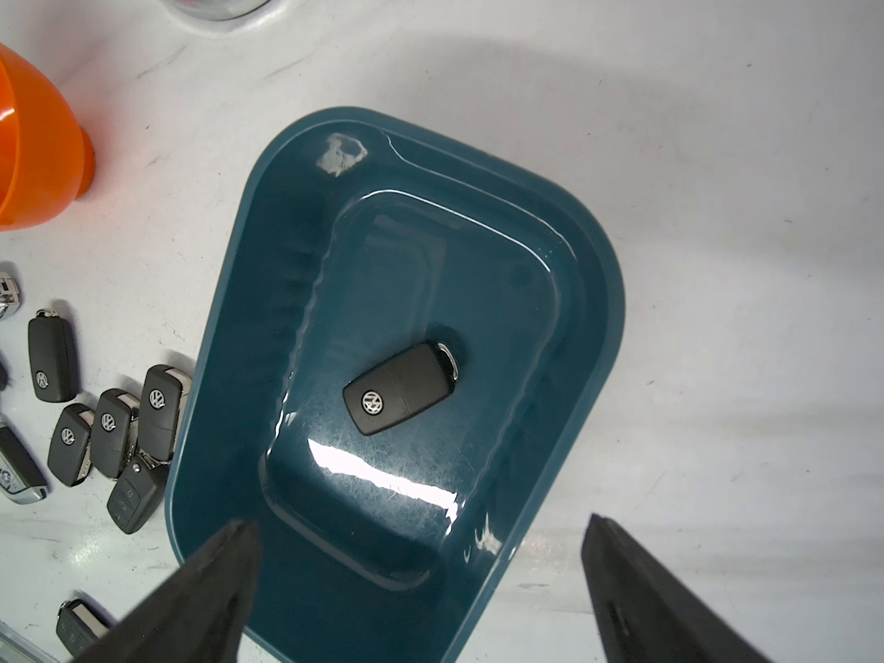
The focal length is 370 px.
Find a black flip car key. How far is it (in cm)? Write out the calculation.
Location: (50, 337)
Edge pixels: (49, 310), (56, 402)
Span in pixels = √((56 − 49)² + (402 − 310)²) = 92 px
True span ≈ 6.8 cm
Distance from the camera = focal length × true span ÷ span in pixels = 370 × 6.8 ÷ 92 = 27.3 cm
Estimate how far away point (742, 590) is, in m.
0.190
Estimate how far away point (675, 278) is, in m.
0.181
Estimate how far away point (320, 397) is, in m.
0.242
